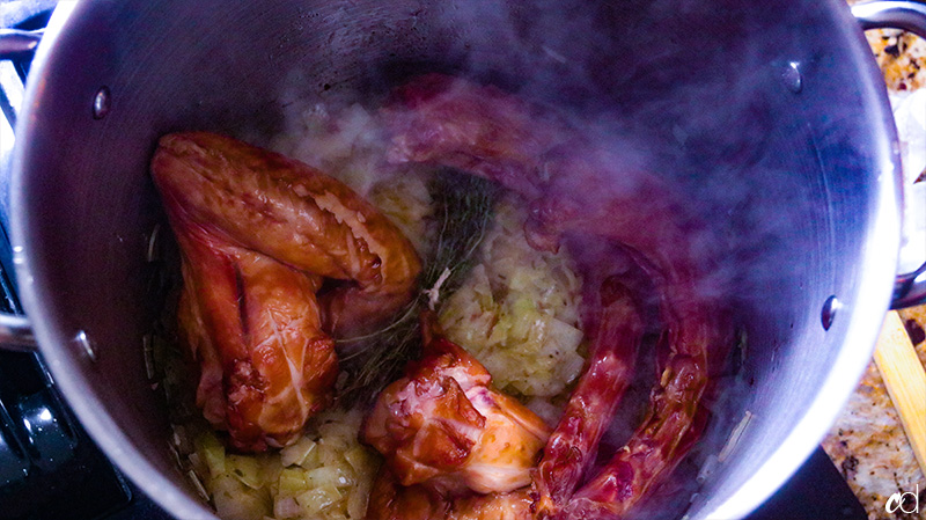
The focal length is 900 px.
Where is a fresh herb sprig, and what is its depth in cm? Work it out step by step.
Pixel: (435, 276)
Edges: (354, 403), (484, 181)
Apparent size = sqrt((484 - 354)^2 + (403 - 181)^2) = 257 px
Actual size: about 11.3 cm
Distance = focal length * actual size / apparent size = 900 * 11.3 / 257 = 39.6 cm
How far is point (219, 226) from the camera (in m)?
0.34
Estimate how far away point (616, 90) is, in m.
0.38
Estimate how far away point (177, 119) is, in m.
0.34
